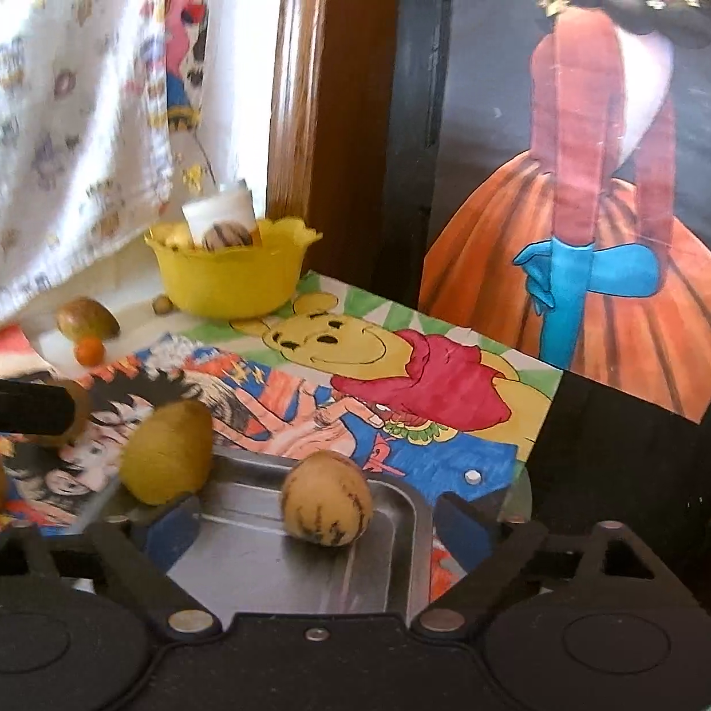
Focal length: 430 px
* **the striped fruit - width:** 5 centimetres
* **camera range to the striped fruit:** 22 centimetres
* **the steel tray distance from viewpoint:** 22 centimetres
